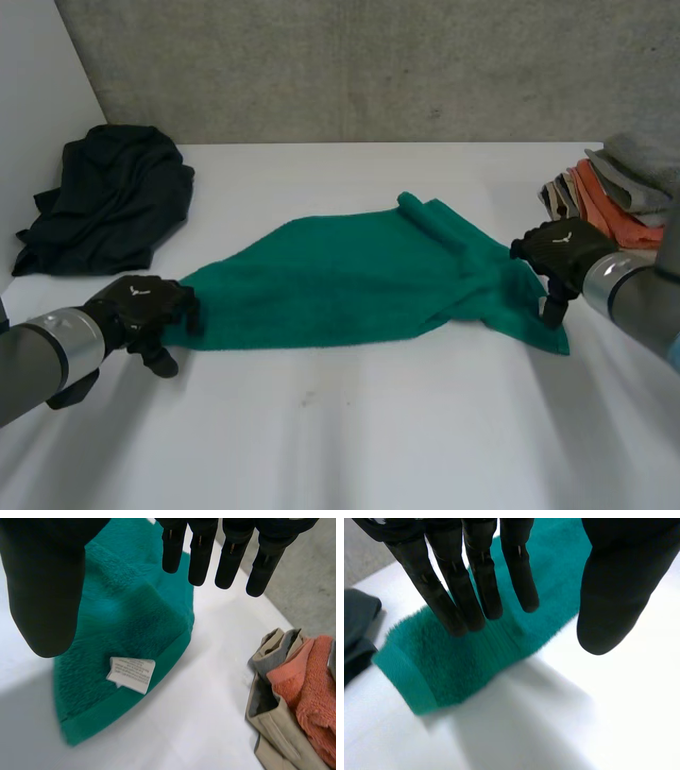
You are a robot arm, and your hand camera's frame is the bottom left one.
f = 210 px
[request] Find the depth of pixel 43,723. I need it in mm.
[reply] Roughly 142 mm from the viewpoint.
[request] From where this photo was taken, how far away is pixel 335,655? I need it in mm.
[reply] Close to 274 mm.
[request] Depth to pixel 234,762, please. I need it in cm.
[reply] Roughly 20.5 cm from the viewpoint.
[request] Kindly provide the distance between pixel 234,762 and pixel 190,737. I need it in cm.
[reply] Approximately 5.6 cm.
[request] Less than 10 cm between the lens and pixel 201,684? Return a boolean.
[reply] false
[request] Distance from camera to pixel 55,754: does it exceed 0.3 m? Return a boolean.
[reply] false
